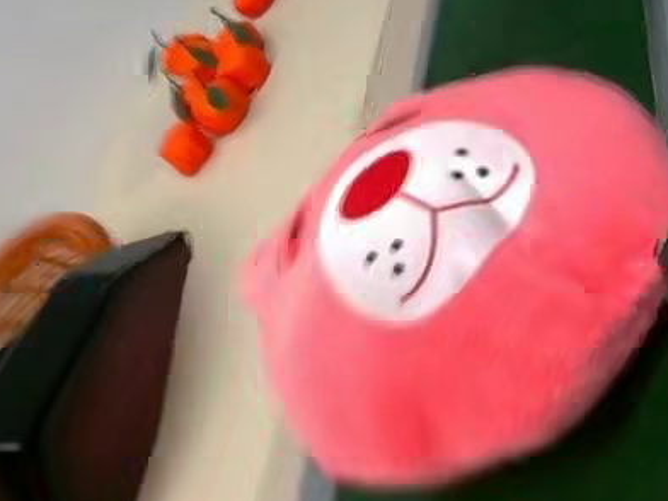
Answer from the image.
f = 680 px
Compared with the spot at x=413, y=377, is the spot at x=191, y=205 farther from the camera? Yes
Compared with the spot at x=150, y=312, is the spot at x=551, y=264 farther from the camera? Yes
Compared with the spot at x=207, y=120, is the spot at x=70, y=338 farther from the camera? No
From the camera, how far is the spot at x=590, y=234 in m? 0.116 m
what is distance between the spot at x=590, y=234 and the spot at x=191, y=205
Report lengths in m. 0.383 m
